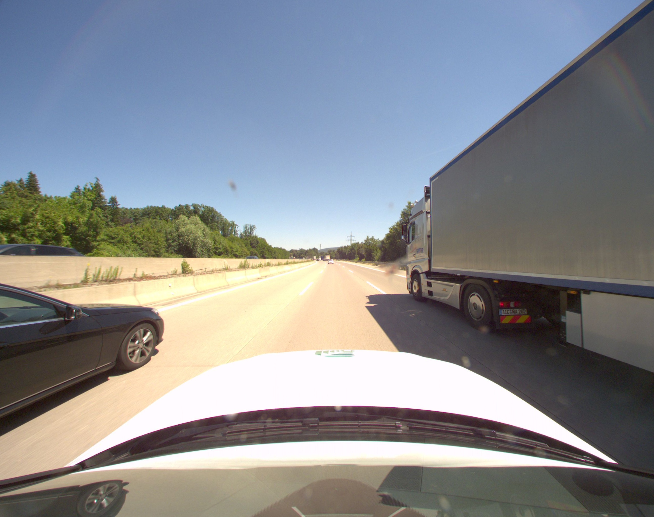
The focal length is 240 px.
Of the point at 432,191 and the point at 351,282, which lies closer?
the point at 432,191

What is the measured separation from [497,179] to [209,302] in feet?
31.3

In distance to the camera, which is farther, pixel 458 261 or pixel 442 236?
pixel 442 236

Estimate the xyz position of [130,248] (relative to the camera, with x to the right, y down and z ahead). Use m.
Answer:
(-30.45, -1.22, 36.98)

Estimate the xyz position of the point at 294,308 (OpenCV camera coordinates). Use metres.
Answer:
(-1.19, 1.62, 7.87)

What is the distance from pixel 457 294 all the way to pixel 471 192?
2.38 meters

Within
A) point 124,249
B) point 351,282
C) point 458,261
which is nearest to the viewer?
point 458,261

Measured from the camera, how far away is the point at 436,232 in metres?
7.06

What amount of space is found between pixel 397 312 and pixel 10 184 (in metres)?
46.8

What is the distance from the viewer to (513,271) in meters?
4.08

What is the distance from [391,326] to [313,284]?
33.2 feet

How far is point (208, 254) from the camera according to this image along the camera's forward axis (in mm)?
57644

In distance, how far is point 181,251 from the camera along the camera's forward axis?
50598 millimetres

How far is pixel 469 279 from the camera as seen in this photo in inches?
267

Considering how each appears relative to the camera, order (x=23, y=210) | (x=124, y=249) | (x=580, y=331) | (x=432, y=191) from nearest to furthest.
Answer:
(x=580, y=331) < (x=432, y=191) < (x=23, y=210) < (x=124, y=249)

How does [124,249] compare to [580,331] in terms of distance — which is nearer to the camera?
[580,331]

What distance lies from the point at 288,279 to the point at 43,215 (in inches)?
1250

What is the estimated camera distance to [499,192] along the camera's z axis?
4.35 metres

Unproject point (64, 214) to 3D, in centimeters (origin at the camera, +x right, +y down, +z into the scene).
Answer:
(-3259, -510, 2992)

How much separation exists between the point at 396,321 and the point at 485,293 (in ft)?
6.65

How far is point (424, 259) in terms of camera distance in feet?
26.5

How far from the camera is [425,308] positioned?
24.5ft

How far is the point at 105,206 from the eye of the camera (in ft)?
137
